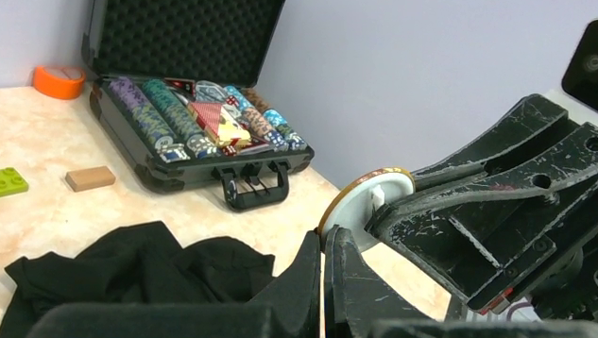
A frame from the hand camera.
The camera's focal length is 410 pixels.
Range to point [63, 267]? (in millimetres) 370 mm
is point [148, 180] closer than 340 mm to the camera no
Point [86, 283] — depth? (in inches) 14.6 in
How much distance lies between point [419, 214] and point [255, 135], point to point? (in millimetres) 582 mm
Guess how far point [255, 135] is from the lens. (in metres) 0.716 m
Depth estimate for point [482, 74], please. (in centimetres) 69.5 cm
